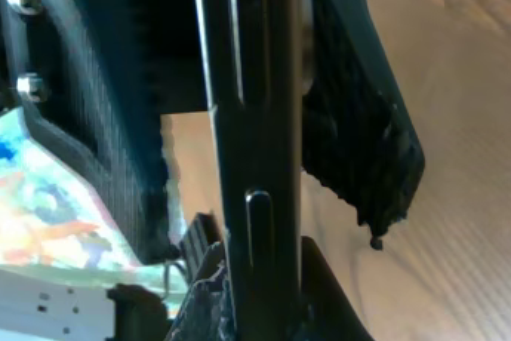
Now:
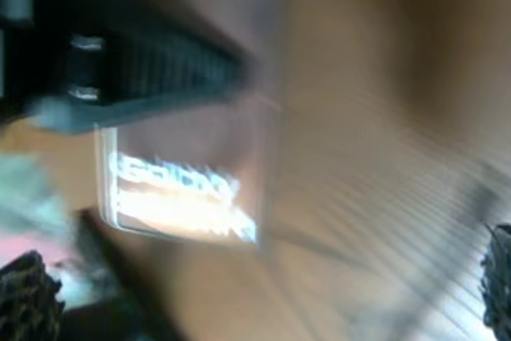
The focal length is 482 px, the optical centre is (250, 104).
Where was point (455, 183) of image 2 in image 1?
out of view
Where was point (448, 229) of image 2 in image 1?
out of view
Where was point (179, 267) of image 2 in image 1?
hidden
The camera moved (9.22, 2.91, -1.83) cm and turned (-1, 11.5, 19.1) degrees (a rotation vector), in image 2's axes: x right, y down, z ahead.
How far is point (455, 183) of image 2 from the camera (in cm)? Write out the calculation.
In image 1: out of view, so can't triangulate
Depth ≈ 26.1 cm
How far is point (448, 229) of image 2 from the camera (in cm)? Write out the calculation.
In image 1: out of view, so can't triangulate
Depth ≈ 26.3 cm
